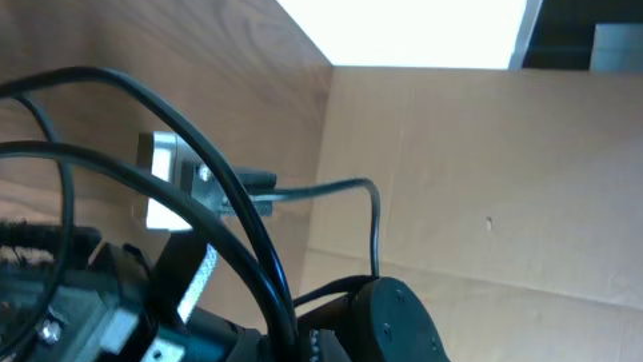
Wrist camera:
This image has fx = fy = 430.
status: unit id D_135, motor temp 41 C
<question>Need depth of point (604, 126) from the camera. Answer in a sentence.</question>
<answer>The distance from the camera to point (604, 126) is 809 mm.</answer>
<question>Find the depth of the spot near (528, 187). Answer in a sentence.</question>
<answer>In this image, the depth of the spot near (528, 187) is roughly 838 mm.</answer>
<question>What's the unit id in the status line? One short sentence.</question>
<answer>The unit id is D_135.</answer>
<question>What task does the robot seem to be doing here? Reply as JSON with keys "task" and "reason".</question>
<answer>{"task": "unclear", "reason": "no object is visibly being handled"}</answer>
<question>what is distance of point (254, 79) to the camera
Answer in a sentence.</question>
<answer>Point (254, 79) is at a depth of 651 mm.</answer>
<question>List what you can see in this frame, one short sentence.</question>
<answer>Black cables, dark mechanical parts with some silver metal pieces, a brown wood-look surface, a plain beige surface and a bright white area at the top.</answer>
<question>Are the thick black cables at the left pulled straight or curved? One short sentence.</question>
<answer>They're curved, arching in loose loops.</answer>
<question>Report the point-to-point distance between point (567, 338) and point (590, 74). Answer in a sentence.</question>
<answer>Between point (567, 338) and point (590, 74), the distance is 480 mm.</answer>
